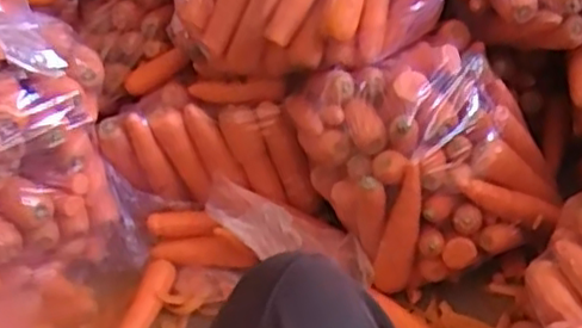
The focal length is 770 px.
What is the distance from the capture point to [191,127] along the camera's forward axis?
48.54 inches

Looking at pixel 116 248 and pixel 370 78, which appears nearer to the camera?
pixel 370 78

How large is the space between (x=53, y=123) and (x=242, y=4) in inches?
11.98

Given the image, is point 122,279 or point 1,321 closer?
point 1,321

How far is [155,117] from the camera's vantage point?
1.226 metres

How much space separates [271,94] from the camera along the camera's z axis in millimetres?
1192

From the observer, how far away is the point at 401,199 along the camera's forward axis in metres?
1.052

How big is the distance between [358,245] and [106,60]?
1.724ft

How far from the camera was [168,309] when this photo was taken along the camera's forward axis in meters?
1.183

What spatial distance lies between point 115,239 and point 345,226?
381 mm

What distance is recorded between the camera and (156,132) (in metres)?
1.236

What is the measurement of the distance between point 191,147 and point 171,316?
27.0 cm

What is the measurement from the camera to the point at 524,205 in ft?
3.422

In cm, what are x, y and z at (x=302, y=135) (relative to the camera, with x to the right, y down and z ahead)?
(1.7, -4.2, 114.4)

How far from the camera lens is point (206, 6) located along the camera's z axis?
44.55 inches

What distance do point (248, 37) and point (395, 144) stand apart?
0.901ft

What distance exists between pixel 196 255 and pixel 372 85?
411mm

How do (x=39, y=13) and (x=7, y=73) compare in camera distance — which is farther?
(x=39, y=13)

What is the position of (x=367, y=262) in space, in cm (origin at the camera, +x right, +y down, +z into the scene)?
(11.3, 14.5, 112.1)

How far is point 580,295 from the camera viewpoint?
0.940m

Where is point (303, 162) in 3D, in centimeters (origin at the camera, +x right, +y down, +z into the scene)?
(2.0, -0.2, 123.4)
